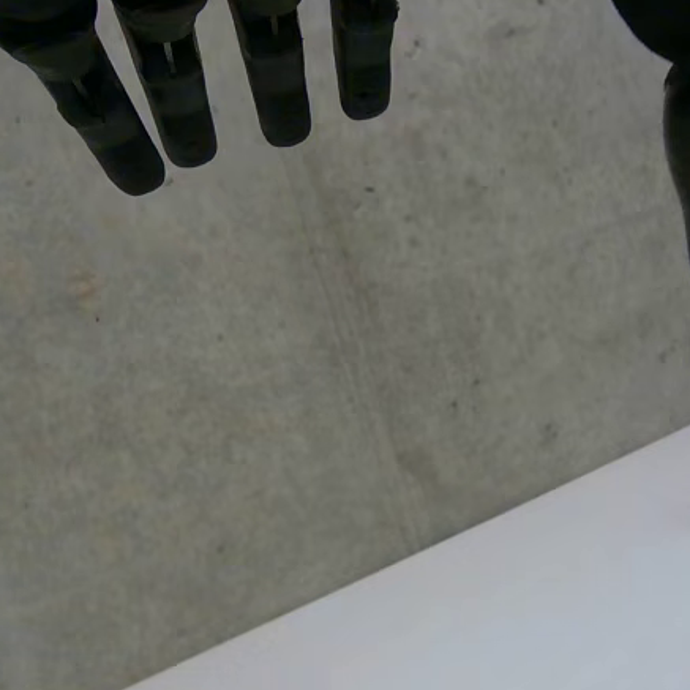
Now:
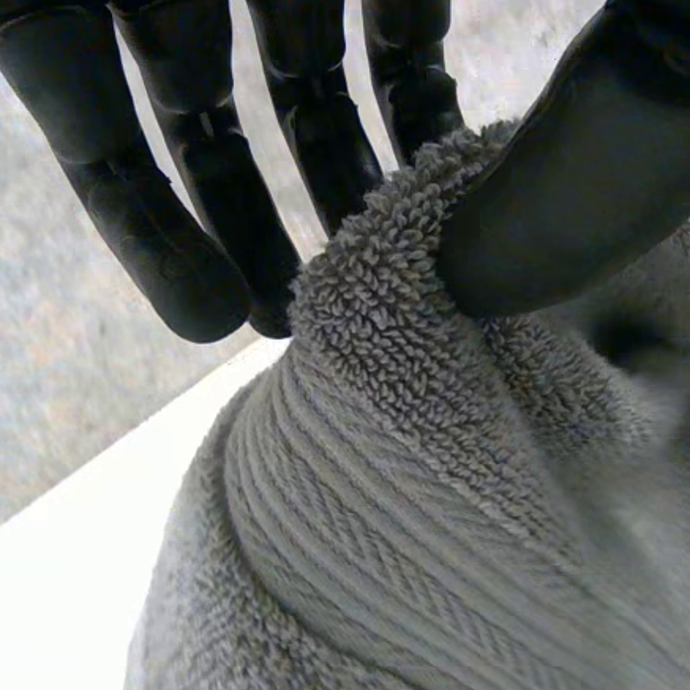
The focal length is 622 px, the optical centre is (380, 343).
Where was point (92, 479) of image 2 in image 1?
[170, 687]
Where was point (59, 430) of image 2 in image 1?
[156, 629]
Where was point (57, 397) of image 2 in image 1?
[165, 599]
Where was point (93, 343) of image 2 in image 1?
[210, 557]
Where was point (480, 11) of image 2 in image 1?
[609, 329]
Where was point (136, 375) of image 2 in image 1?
[236, 592]
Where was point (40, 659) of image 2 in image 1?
out of view
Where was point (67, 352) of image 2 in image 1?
[185, 560]
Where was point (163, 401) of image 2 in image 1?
[251, 623]
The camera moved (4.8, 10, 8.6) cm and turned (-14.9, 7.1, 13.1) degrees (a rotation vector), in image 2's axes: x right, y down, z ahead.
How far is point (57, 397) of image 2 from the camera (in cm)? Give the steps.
Match in image 1: (165, 599)
Lens distortion: small
Without the rotation = (165, 599) rotated by (14.9, -7.1, -13.1) degrees = (141, 481)
Shift in x = 141 − 57 = 84 px
Pixels from centre = 141 − 380 = -239 px
Depth = (focal length × move right − pixels from centre × move ahead) ÷ shift = (622 × 4.8 − (-239) × 8.6) ÷ 84 = (2985.6 − (-2055.4)) ÷ 84 = 5041 ÷ 84 = 60.0 cm
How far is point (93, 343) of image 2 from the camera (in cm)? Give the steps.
Match in image 1: (210, 557)
Lens distortion: small
Without the rotation = (210, 557) rotated by (14.9, -7.1, -13.1) degrees = (172, 433)
Shift in y = 433 − 343 = 90 px
Pixels from centre = 433 − 343 = 90 px
Depth = (focal length × move down − pixels from centre × move ahead) ÷ shift = (622 × 10 − 90 × 8.6) ÷ 90 = (6220 − 774) ÷ 90 = 5446 ÷ 90 = 60.5 cm
